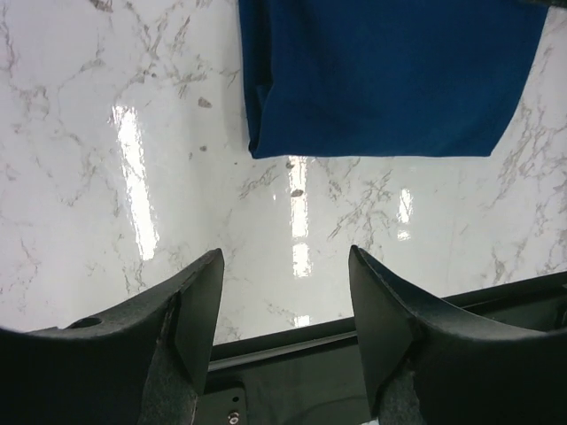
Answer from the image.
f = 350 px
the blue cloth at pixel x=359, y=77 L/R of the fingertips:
Right
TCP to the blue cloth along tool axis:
15.6 cm
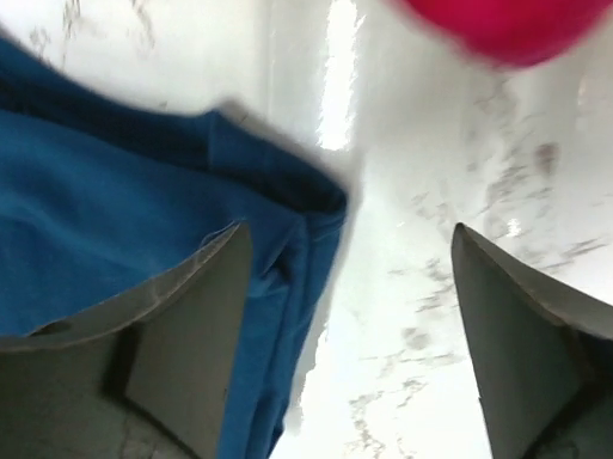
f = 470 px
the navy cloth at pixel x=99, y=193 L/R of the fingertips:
Left
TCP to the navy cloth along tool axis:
3.8 cm
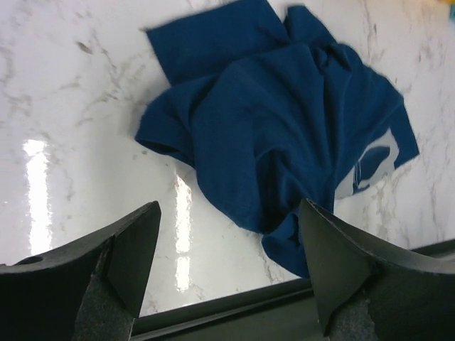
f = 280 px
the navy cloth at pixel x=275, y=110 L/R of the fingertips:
Right
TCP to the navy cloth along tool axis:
17.1 cm
